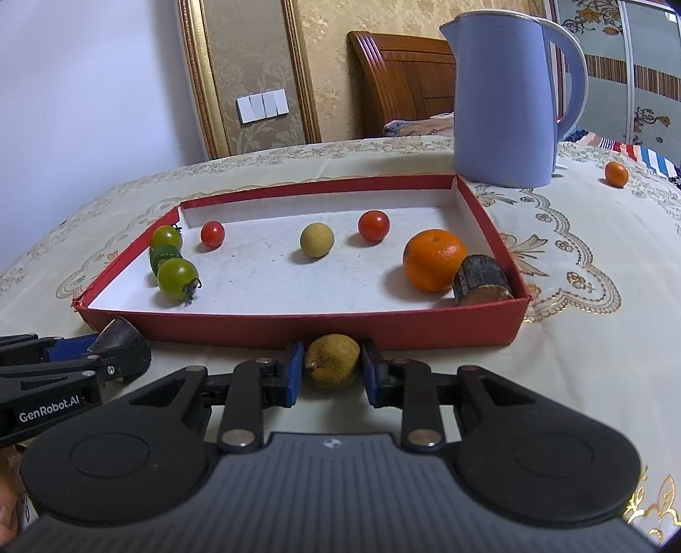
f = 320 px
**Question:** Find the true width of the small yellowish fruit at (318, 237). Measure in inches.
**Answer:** 1.0 in

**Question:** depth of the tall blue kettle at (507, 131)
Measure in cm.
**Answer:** 31.6 cm

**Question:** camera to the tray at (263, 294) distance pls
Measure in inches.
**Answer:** 9.0 in

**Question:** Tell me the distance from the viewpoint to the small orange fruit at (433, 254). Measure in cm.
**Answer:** 19.0 cm

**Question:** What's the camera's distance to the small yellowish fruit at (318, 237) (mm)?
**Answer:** 247 mm

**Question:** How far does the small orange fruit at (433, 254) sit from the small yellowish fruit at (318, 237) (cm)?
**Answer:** 9.5 cm

